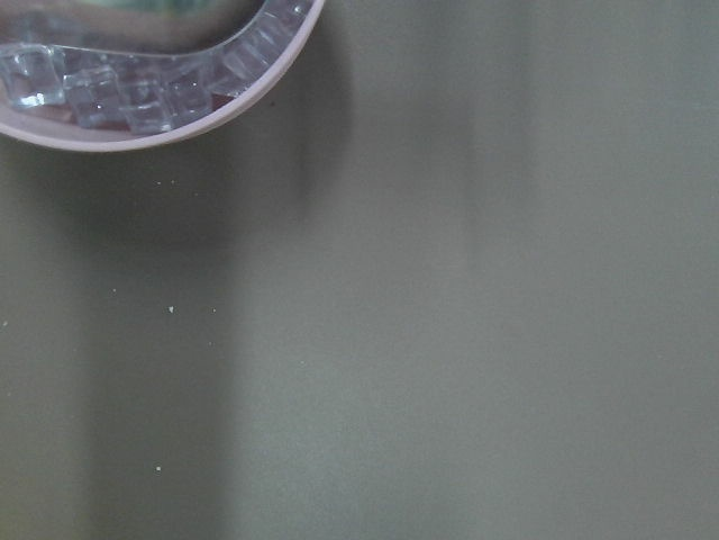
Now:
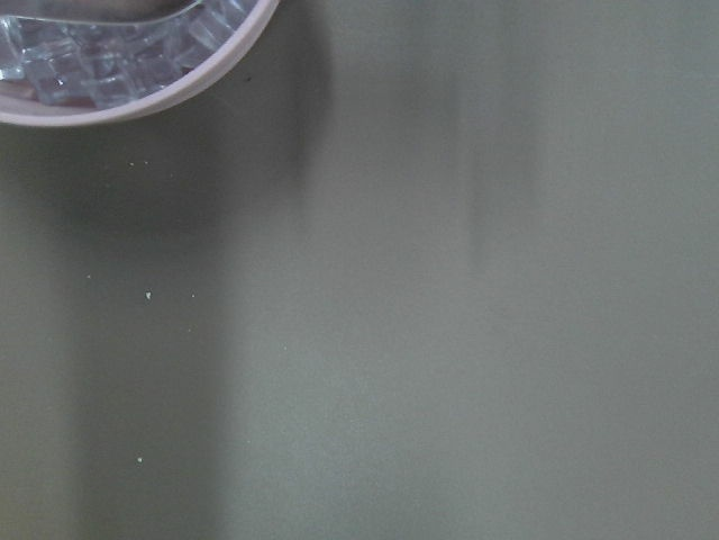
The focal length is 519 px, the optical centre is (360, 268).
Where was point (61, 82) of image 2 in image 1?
[98, 106]
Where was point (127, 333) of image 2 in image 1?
[149, 345]
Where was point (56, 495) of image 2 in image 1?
[76, 502]
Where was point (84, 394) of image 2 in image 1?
[106, 404]
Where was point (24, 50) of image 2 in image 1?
[65, 76]
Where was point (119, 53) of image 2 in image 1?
[155, 81]
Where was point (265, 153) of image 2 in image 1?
[286, 175]
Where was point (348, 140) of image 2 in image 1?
[366, 163]
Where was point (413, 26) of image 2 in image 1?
[430, 57]
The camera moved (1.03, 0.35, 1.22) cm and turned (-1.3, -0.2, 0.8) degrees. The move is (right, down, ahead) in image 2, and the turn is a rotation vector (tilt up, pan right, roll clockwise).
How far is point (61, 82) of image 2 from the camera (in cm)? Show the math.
Same point in image 1: (98, 106)
Lens distortion: small
Without the rotation = (98, 106) rotated by (1.3, 0.2, -0.8) degrees = (96, 97)
Parallax in x = 96 - 61 = 35 px
Pixels from centre = 96 - 360 = -264 px
Depth = (focal length * move right - pixels from centre * move ahead) / parallax = (519 * 1.03 - (-264) * 1.22) / 35 = (534.57 - (-322.08)) / 35 = 856.65 / 35 = 24.5 cm
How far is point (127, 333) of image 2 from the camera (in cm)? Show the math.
Same point in image 1: (149, 345)
Lens distortion: small
Without the rotation = (149, 345) rotated by (1.3, 0.2, -0.8) degrees = (153, 336)
Parallax in x = 153 - 127 = 26 px
Pixels from centre = 153 - 360 = -207 px
Depth = (focal length * move right - pixels from centre * move ahead) / parallax = (519 * 1.03 - (-207) * 1.22) / 26 = (534.57 - (-252.54)) / 26 = 787.11 / 26 = 30.3 cm
